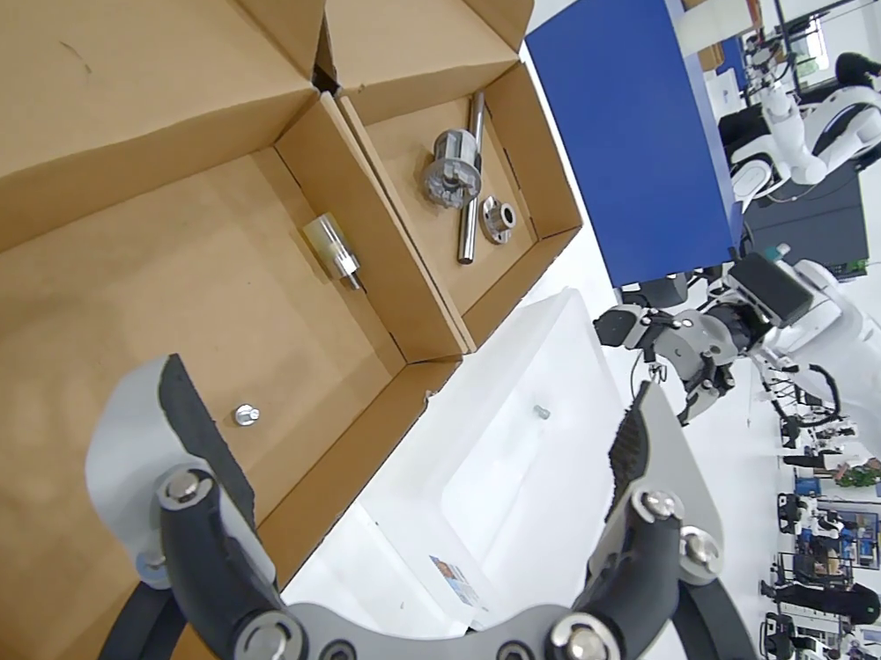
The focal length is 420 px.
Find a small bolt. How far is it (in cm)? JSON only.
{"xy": [245, 415], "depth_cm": 25.9}
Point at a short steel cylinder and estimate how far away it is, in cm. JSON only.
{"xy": [330, 249], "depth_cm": 31.0}
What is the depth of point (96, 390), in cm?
21.4
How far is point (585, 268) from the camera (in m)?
0.696
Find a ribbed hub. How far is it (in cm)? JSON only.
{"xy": [447, 172], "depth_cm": 39.7}
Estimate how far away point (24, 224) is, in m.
0.183
